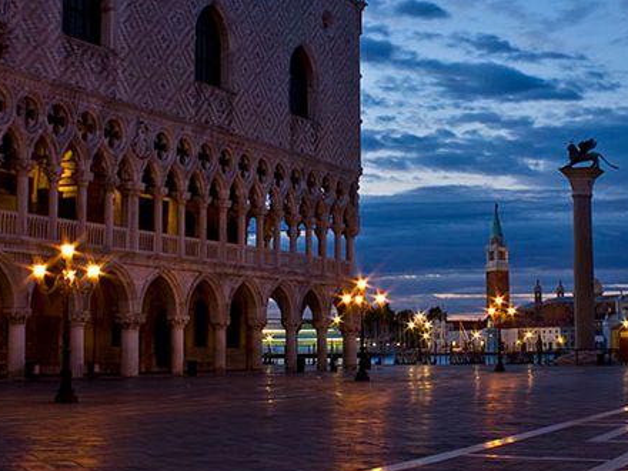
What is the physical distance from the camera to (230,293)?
45.9m

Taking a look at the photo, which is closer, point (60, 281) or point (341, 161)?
point (60, 281)

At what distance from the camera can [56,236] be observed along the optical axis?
37.2 meters

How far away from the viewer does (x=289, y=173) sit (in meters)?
49.7

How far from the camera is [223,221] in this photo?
149ft

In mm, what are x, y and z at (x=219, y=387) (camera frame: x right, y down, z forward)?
(-2641, 4283, 31225)

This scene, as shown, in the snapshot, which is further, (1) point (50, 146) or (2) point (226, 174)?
(2) point (226, 174)

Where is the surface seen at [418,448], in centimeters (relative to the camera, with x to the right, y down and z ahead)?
(123, 250, 1278)

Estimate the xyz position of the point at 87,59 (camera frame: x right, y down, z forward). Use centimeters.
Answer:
(-781, -613, 3901)

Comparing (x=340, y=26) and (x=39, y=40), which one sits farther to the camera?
(x=340, y=26)

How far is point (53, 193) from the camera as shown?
37159 mm

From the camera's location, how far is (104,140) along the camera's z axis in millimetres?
39619

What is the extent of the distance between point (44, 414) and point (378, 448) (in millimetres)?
8425

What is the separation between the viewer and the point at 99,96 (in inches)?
1546

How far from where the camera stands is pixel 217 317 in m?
45.1

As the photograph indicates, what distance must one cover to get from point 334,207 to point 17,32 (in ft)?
69.0

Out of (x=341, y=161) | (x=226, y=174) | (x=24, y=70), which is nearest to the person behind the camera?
(x=24, y=70)

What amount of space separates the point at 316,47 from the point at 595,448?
41.6 m

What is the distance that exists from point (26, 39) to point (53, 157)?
12.9 feet

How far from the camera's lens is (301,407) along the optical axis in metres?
21.5

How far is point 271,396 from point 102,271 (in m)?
14.8

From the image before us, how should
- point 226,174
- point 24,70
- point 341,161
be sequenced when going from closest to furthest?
point 24,70, point 226,174, point 341,161

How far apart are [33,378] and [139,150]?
9.45 meters
